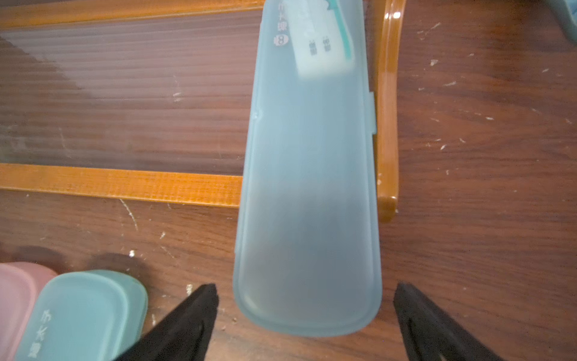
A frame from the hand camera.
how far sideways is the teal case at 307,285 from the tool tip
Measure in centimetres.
It comes to 0.5 centimeters right.
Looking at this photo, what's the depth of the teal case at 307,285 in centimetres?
9.5 centimeters from the camera.
